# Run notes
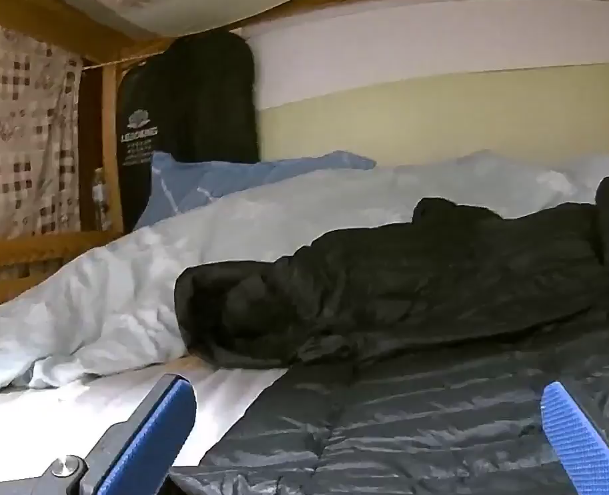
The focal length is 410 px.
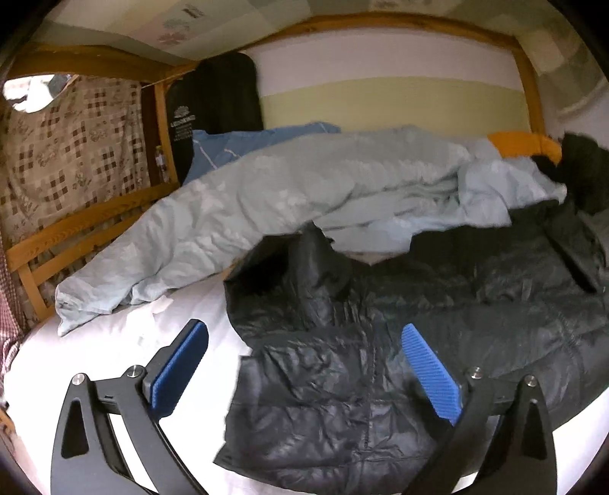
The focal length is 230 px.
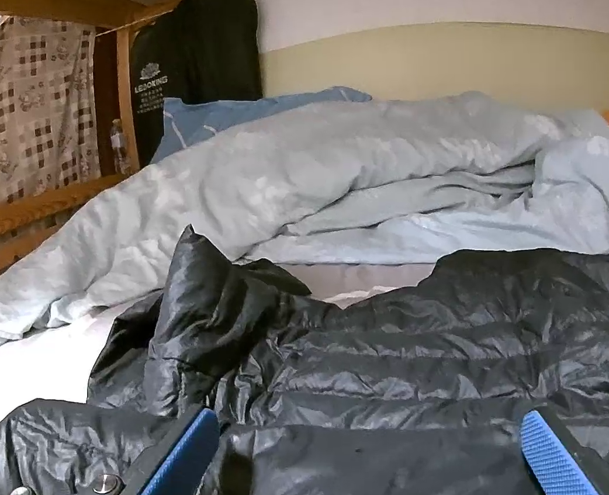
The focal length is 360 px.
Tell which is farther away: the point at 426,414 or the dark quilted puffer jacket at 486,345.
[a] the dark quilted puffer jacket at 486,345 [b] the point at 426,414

[a] the dark quilted puffer jacket at 486,345

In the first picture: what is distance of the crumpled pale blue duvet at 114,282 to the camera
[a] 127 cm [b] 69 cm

[b] 69 cm

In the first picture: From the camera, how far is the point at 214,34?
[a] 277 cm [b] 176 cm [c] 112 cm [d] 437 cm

[c] 112 cm

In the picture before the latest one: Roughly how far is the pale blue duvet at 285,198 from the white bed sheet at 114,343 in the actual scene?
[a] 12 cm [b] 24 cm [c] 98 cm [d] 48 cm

[d] 48 cm

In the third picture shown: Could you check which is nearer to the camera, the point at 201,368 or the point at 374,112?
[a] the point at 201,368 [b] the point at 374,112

[a] the point at 201,368

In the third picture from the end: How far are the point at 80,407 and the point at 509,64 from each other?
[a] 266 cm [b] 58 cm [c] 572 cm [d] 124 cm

[d] 124 cm

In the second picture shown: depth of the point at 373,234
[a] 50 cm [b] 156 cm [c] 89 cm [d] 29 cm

[a] 50 cm

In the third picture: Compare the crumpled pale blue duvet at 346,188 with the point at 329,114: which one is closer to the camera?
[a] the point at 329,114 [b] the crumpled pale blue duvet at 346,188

[b] the crumpled pale blue duvet at 346,188

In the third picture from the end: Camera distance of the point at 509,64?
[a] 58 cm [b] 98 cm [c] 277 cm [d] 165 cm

[b] 98 cm

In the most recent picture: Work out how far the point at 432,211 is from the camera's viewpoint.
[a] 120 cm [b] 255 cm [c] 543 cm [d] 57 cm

[d] 57 cm

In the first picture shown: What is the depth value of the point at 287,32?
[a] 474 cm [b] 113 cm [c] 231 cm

[b] 113 cm

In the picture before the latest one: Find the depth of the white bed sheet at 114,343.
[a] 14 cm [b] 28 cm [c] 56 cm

[b] 28 cm

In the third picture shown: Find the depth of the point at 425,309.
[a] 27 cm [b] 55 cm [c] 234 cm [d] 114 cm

[a] 27 cm

